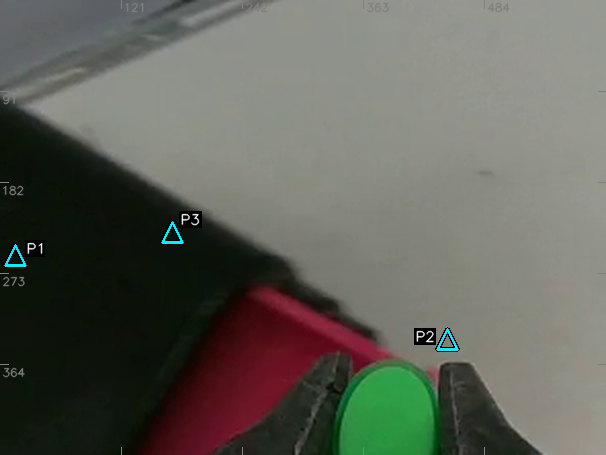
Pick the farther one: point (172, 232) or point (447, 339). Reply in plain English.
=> Farther: point (447, 339)
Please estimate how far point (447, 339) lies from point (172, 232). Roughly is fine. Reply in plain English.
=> roughly 18 centimetres
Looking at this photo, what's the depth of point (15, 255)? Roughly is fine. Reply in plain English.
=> 29 centimetres from the camera.
